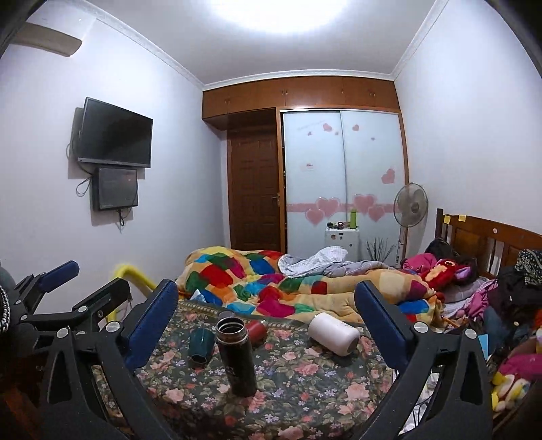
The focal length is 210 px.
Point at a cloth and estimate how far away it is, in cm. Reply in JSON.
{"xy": [290, 266], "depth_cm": 128.2}
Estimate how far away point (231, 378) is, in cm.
33.3
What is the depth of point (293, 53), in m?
1.67
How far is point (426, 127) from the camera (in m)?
1.39
